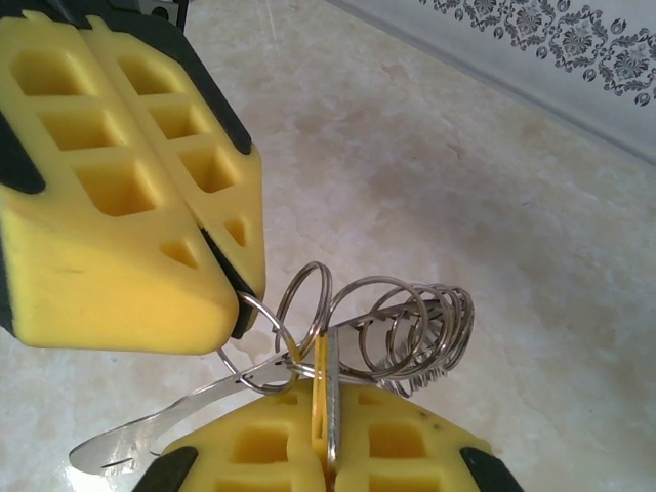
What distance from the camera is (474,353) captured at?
1.150ft

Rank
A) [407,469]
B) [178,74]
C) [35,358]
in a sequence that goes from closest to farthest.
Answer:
[407,469] < [178,74] < [35,358]

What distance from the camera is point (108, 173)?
67 millimetres

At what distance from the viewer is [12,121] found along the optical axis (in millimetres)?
60

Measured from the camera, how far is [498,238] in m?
0.41

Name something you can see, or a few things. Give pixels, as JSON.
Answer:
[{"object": "key", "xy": [321, 359]}, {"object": "keyring", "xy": [415, 328]}]

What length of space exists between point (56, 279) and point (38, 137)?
0.072ft

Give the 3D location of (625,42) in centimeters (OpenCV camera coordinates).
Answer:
(30.4, -21.2, 40.8)

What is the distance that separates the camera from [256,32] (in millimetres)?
601

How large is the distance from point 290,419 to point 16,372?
415 millimetres

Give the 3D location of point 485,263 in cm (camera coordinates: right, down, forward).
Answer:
(15.3, 1.3, 39.2)

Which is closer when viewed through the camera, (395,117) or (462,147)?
(462,147)

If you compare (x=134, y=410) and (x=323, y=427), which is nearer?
(x=323, y=427)

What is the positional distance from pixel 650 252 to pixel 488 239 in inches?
6.01

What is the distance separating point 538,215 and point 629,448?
217mm

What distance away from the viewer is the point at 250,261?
0.248 ft

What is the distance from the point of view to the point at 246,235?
78mm

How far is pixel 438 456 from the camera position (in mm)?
61
